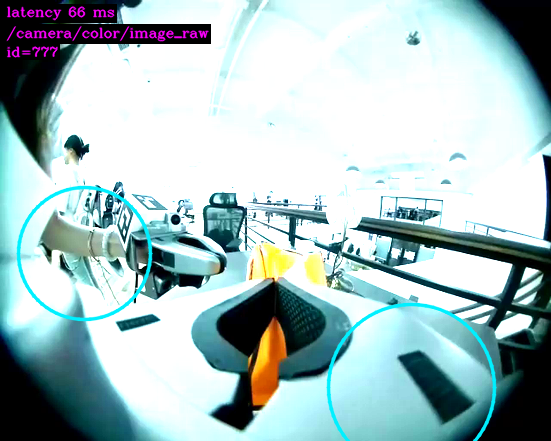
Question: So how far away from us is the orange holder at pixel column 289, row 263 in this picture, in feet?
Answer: Roughly 0.4 feet.

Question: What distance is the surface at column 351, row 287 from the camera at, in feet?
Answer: Roughly 1.4 feet.

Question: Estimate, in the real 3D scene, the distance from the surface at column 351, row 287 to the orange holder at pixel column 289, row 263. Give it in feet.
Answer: Roughly 1.5 feet.

